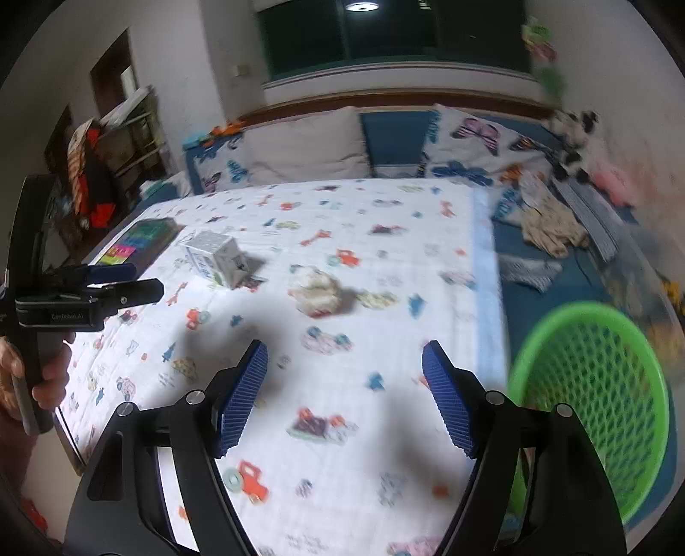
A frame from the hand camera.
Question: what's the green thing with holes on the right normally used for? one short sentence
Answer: It's a basket used for holding things such as laundry.

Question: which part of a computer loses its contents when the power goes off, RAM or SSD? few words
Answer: RAM

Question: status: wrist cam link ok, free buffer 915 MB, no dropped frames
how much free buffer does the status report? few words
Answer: 915 MB

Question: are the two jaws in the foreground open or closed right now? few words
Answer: Open, with nothing between them

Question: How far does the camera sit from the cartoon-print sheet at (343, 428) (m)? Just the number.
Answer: 0.194

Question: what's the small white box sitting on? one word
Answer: Sheet

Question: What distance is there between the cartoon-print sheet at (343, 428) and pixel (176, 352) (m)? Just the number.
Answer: 0.227

